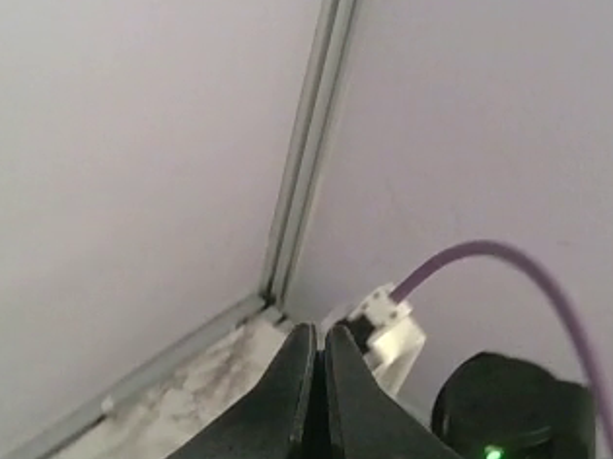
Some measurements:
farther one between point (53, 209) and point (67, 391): Point (67, 391).
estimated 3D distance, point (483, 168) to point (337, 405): 28.1 in.
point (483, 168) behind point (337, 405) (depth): 27.0 in.
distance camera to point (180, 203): 31.0 in.
